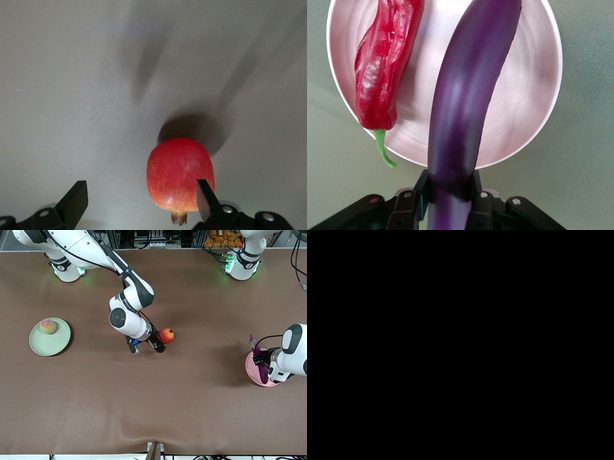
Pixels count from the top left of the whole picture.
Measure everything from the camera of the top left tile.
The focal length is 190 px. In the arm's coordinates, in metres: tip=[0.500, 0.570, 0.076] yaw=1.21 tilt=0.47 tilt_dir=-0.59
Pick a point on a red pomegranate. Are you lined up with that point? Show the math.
Red pomegranate: pixel (180, 175)
Where the gripper would land: (152, 131)
Error right in the image ≈ 0.033 m
Error up in the image ≈ 0.001 m
Image right, in the arm's axes = (cos(yaw), sin(yaw)) = (cos(1.21), sin(1.21)) = (0.353, 0.936)
Image up, in the arm's axes = (-sin(yaw), cos(yaw)) = (-0.936, 0.353)
Move = error right × image right + error up × image up = 0.033 × (0.353, 0.936) + 0.001 × (-0.936, 0.353) = (0.011, 0.031) m
Goal = tip + move = (0.500, 0.570) + (0.011, 0.031) = (0.511, 0.601) m
Distance to move = √(0.011² + 0.031²) = 0.033 m
Lined up (within 0.02 m)? 0.033 ≥ 0.02, so no
